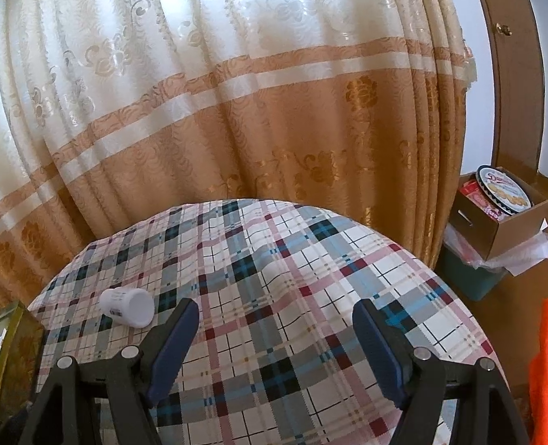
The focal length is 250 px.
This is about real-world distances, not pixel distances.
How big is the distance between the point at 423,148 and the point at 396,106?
111 millimetres

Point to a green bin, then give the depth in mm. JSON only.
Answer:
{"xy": [470, 276], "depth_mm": 591}

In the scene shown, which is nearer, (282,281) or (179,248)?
(282,281)

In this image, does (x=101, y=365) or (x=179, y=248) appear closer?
(x=101, y=365)

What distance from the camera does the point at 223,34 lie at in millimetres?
291

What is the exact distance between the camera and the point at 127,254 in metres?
0.291

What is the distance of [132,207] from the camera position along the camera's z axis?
37.5 cm

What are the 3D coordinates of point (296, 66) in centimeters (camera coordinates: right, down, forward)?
(4.1, -28.5, 38.9)

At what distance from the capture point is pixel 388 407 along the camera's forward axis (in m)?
0.093

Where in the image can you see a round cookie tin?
[504,205]

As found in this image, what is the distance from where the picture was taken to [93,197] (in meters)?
0.360

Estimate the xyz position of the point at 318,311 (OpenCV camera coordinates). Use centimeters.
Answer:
(3.0, 6.1, 16.0)

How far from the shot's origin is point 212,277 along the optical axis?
22.1 cm

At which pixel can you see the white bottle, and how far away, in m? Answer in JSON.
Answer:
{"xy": [128, 305], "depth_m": 0.172}

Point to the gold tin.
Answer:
(16,353)

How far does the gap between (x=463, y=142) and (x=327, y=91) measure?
1.281ft

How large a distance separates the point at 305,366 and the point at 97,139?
1.348ft

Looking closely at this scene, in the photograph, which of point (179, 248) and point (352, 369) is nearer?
point (352, 369)

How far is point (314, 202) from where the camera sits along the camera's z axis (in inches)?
21.81

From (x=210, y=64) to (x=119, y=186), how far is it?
0.806 ft

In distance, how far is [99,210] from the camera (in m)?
0.375
